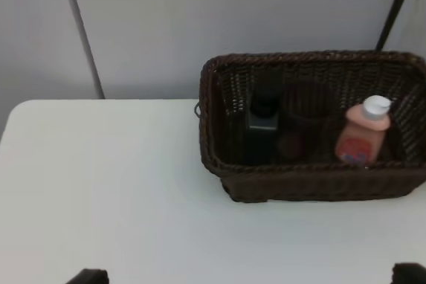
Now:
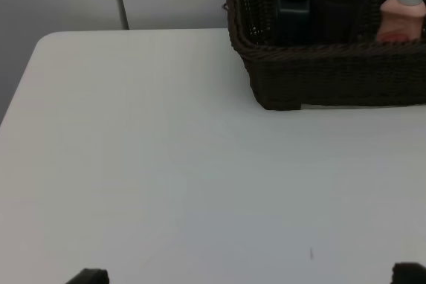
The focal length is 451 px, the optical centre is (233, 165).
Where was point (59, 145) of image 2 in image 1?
[32, 242]
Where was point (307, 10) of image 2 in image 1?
[275, 127]
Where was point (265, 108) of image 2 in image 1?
[234, 200]
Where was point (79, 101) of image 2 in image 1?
[51, 188]
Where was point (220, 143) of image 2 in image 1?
[190, 241]
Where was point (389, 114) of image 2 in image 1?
[349, 209]
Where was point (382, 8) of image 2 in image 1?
[347, 115]
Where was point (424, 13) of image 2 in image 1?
[387, 126]
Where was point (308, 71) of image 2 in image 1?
[275, 182]
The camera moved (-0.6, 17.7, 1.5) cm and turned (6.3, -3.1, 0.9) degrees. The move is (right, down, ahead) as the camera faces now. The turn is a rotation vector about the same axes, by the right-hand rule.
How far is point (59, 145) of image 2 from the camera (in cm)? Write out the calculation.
In image 1: (32, 242)
Lens distortion: small
Without the rotation = (32, 242) rotated by (-6.3, 3.1, -0.9) degrees = (58, 295)
Parallax in y = 295 − 145 = 150 px
Pixels from centre = 295 − 165 = 130 px
Depth = (focal length × move down − pixels from centre × move ahead) / parallax = (451 × 17.7 − 130 × 1.5) / 150 = (7982.7 − 195) / 150 = 7787.7 / 150 = 51.9 cm
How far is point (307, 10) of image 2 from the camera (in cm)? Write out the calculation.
In image 1: (275, 127)
Lens distortion: small
Without the rotation = (275, 127) rotated by (-6.3, 3.1, -0.9) degrees = (299, 176)
Parallax in y = 176 − 10 = 166 px
Pixels from centre = 176 − 165 = 11 px
Depth = (focal length × move down − pixels from centre × move ahead) / parallax = (451 × 17.7 − 11 × 1.5) / 166 = (7982.7 − 16.5) / 166 = 7966.2 / 166 = 48.0 cm
